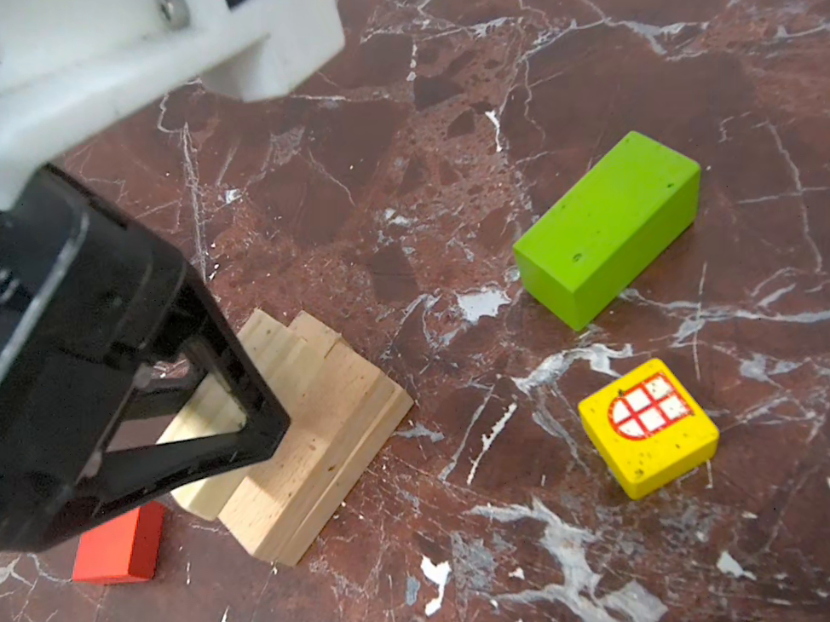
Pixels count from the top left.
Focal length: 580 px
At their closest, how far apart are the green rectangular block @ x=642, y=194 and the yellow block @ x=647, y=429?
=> 1.1 inches
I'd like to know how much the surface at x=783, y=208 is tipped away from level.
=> 0°
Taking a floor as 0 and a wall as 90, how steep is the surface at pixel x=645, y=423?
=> 2°
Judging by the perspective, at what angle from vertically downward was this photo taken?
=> 36°
